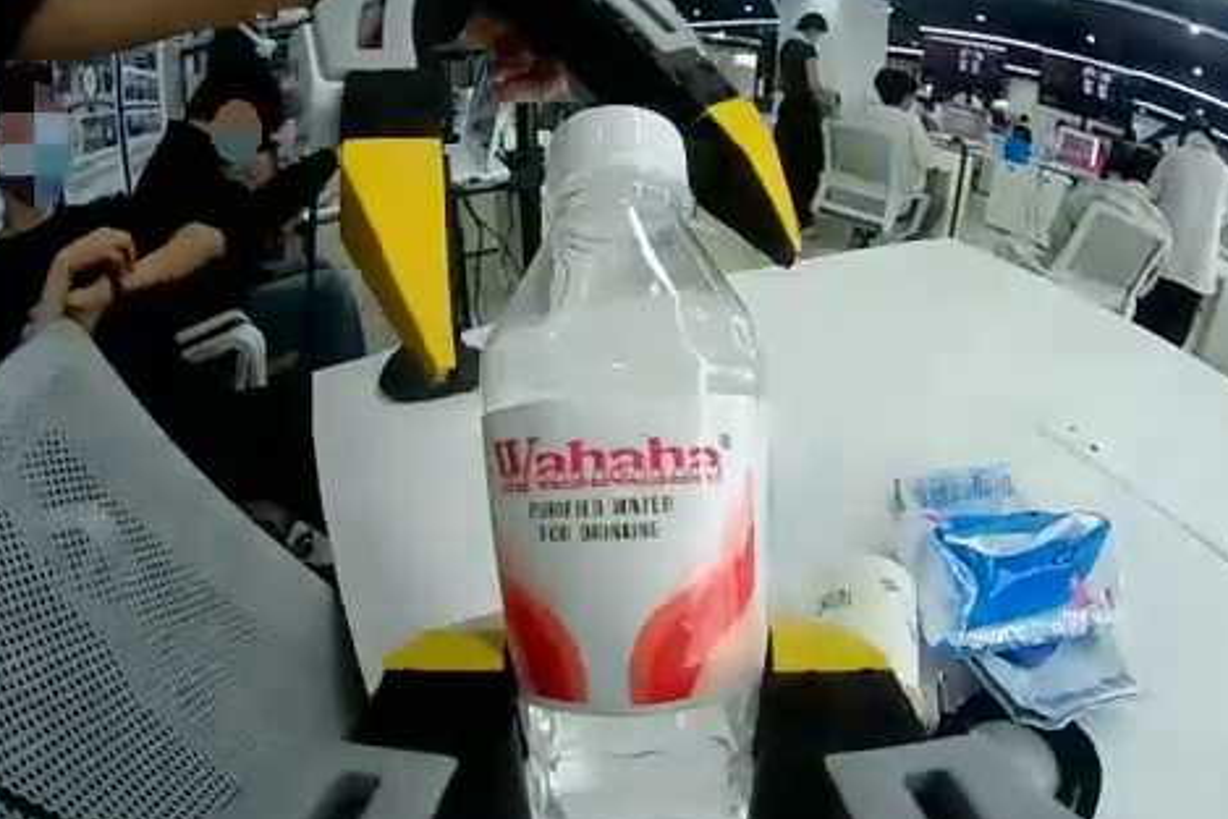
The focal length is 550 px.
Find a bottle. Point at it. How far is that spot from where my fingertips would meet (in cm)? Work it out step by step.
Where the fingertips would meet: at (688, 612), depth: about 12.8 cm
Bottle: at (624, 446), depth: about 8.0 cm
Forward = object depth - fingertip depth = 8.0 - 12.8 = -4.8 cm
Right of the fingertips: about -1.4 cm
Down from the fingertips: about -4.7 cm
Straight-line distance = sqrt(forward^2 + right^2 + down^2) = sqrt((-4.8)^2 + (-1.4)^2 + (-4.7)^2) = 6.9 cm
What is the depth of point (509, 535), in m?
0.09
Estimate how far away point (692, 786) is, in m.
0.07
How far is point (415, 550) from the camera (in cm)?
31.0
